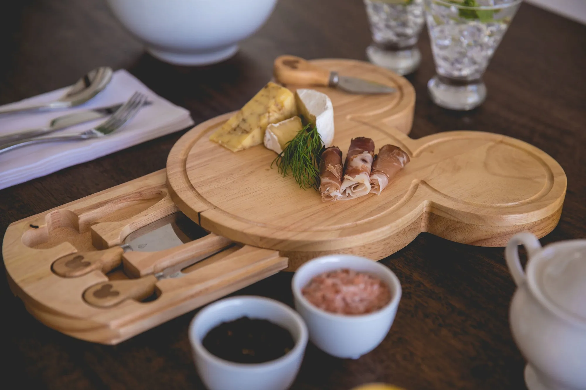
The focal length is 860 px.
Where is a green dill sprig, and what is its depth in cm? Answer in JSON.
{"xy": [301, 158], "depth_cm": 65.5}
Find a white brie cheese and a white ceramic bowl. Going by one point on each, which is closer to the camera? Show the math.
White brie cheese: pixel (317, 112), depth ≈ 68.9 cm
White ceramic bowl: pixel (340, 325), depth ≈ 51.6 cm
Depths: 51.6 < 68.9
Answer: white ceramic bowl
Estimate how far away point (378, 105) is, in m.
0.771
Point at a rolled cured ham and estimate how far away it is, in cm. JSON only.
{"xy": [358, 168], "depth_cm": 64.0}
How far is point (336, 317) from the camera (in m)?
0.514
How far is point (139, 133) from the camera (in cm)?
74.6
